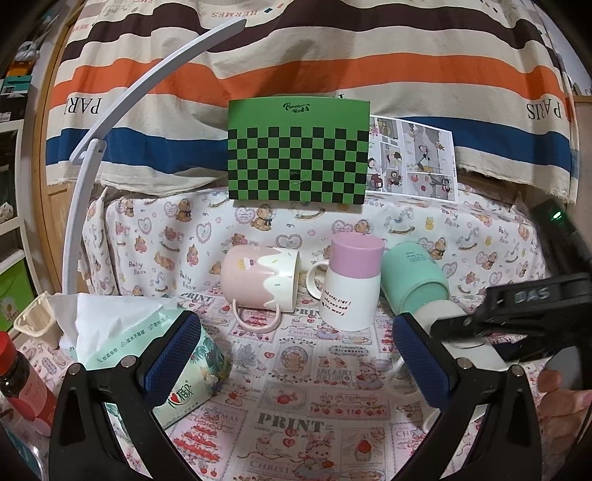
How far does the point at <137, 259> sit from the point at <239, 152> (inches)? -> 11.2
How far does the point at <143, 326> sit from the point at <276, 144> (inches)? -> 9.3
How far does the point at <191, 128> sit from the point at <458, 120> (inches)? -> 19.7
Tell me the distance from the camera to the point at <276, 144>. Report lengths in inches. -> 9.8
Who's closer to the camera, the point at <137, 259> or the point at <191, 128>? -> point at <191, 128>
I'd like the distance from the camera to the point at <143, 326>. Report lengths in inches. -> 6.0
